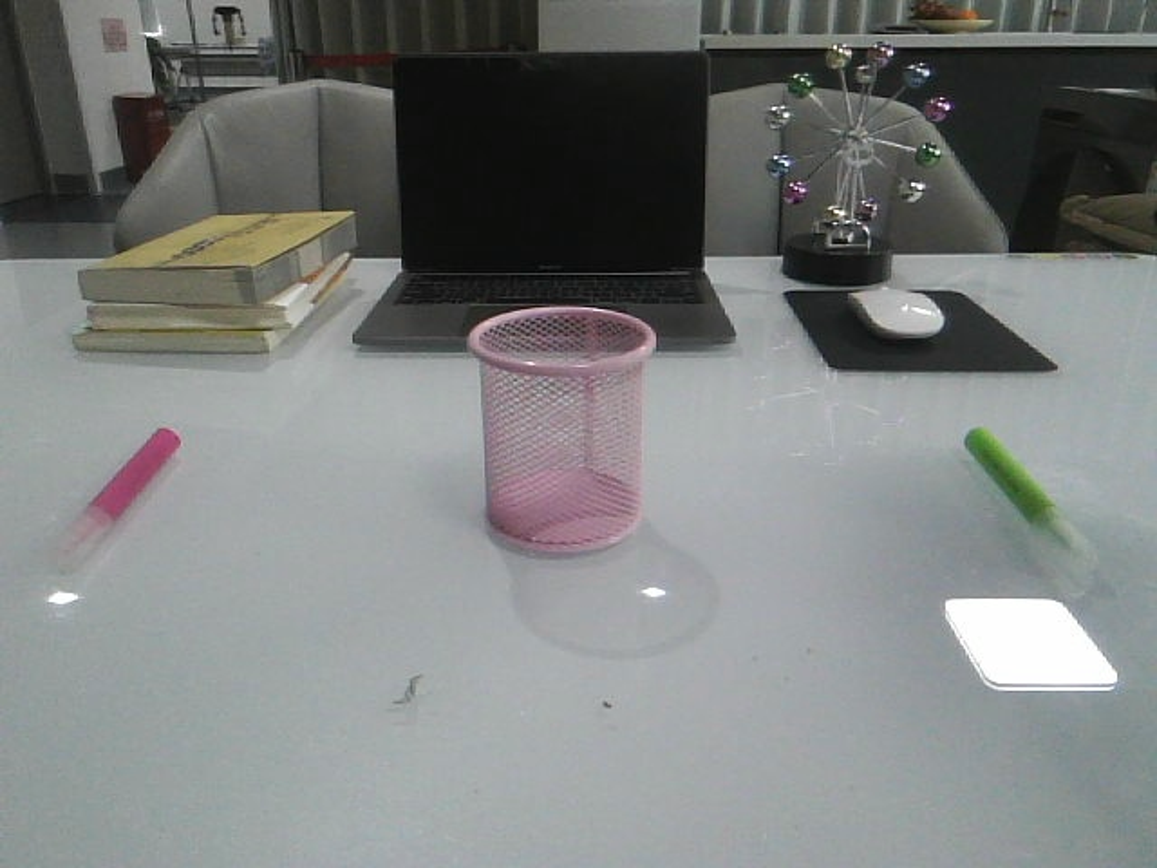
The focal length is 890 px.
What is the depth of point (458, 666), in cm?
36.1
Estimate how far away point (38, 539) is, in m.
0.45
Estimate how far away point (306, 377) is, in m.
0.66
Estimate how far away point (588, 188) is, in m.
0.87
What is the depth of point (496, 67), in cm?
84.9
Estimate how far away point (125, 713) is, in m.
0.34
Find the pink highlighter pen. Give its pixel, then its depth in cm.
(158, 449), 51.2 cm
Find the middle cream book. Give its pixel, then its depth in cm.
(281, 311), 69.6 cm
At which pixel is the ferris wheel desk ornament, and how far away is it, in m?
(841, 250), 0.876 m
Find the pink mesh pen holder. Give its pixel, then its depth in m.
(564, 386), 0.393 m
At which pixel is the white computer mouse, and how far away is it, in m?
(892, 311), 0.702 m
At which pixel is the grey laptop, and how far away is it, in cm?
(523, 181), 86.7 cm
